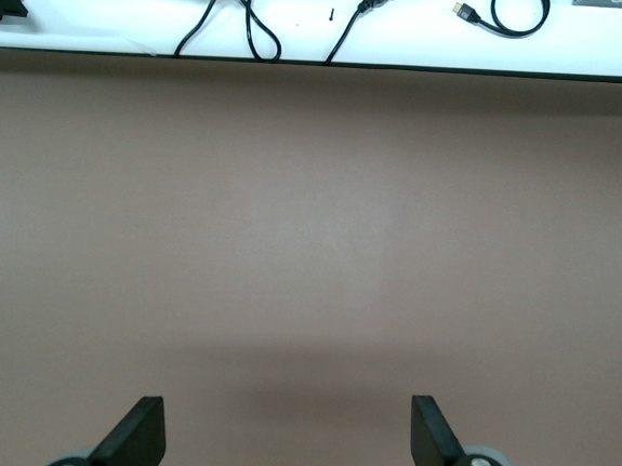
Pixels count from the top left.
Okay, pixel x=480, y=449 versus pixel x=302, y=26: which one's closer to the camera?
pixel x=480, y=449
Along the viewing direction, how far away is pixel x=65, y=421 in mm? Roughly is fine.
551mm
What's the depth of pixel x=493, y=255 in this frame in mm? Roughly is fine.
559mm
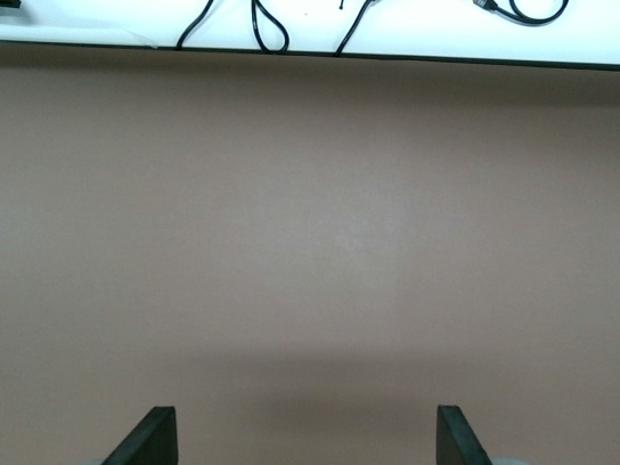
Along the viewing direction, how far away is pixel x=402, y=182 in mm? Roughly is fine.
569mm
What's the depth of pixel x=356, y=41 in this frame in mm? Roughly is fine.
599mm
